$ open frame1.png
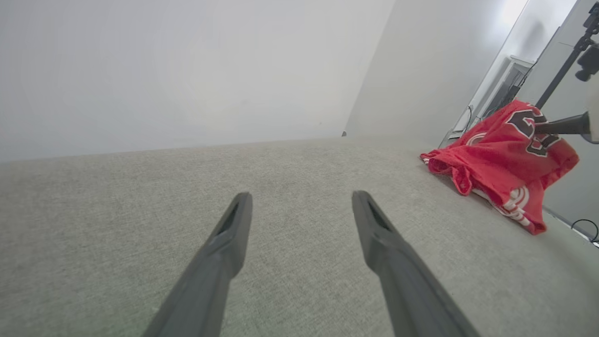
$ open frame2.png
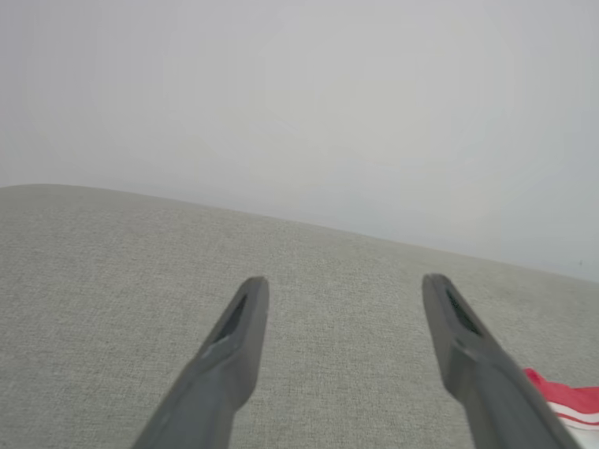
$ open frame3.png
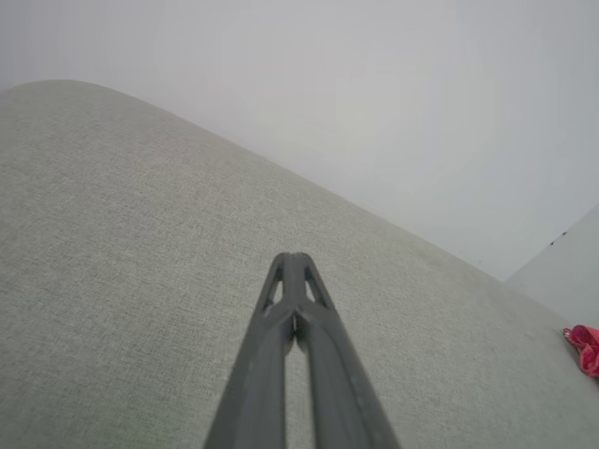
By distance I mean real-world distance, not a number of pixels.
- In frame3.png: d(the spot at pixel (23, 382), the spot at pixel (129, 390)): 5.1 centimeters
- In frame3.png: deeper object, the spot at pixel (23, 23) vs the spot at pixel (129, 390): the spot at pixel (23, 23)
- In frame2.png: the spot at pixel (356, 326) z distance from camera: 31.3 centimeters
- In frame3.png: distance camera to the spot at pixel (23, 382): 14.8 centimeters
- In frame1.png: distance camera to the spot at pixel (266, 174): 24.7 centimeters
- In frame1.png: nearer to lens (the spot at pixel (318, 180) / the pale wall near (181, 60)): the spot at pixel (318, 180)
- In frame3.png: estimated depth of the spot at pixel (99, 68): 57.2 centimeters
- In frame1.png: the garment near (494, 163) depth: 37.9 centimeters
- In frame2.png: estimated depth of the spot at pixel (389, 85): 55.8 centimeters
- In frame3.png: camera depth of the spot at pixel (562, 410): 31.0 centimeters
